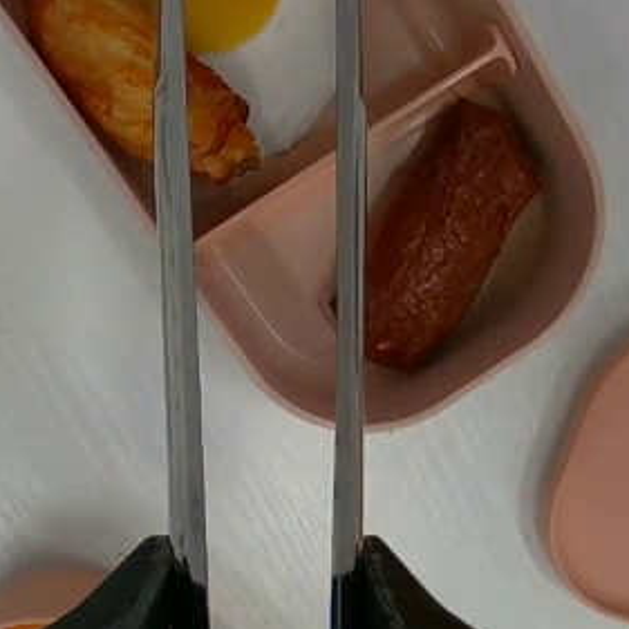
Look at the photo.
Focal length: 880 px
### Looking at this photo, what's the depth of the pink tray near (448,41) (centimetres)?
23.0 cm.

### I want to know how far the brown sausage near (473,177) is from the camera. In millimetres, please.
234 mm.

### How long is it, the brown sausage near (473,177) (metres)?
0.074 m.

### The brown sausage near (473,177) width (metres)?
0.032 m.

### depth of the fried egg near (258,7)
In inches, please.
9.1 in.

